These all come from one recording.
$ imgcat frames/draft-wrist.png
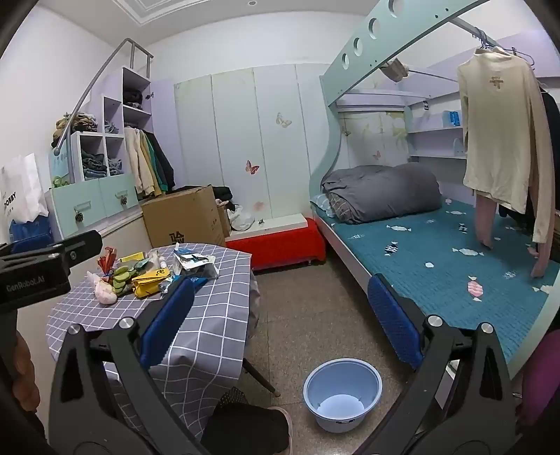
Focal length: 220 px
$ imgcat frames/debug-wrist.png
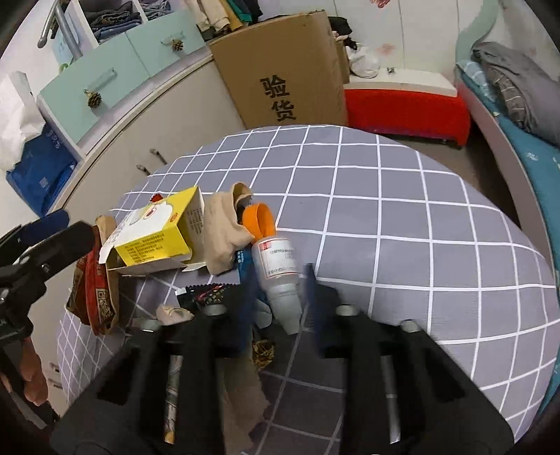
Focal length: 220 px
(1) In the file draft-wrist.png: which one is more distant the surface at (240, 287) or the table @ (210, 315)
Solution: The surface at (240, 287)
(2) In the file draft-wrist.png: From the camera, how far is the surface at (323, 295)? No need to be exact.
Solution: About 1.4 meters
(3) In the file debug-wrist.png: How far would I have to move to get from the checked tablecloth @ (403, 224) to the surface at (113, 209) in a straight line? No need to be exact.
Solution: About 0.4 meters
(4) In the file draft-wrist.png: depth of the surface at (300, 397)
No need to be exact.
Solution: About 0.7 meters
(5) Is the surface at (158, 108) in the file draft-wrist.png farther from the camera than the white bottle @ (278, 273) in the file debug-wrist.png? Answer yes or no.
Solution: Yes
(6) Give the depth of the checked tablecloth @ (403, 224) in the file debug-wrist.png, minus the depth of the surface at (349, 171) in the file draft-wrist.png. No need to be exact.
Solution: -1.7 meters
